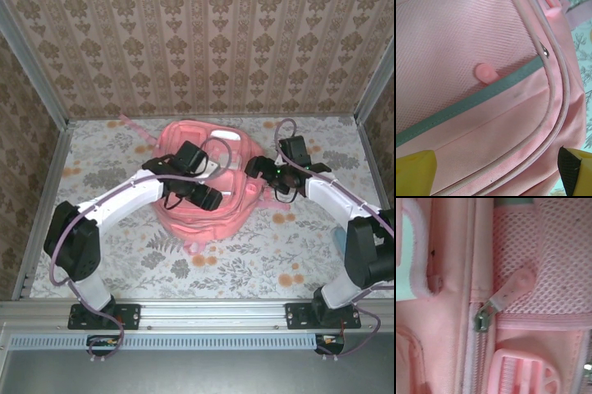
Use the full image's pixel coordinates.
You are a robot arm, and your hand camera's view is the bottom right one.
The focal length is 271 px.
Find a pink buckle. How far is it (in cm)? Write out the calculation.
Pixel: (524, 381)
Edges: (489, 377), (560, 389)
Apparent size = sqrt((560 - 489)^2 + (389 - 377)^2) = 72 px
Real size: about 4.1 cm
Distance from the camera = focal length * real size / apparent size = 271 * 4.1 / 72 = 15.4 cm
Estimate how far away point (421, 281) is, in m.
0.158
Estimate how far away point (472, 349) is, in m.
0.154
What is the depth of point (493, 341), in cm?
16.3
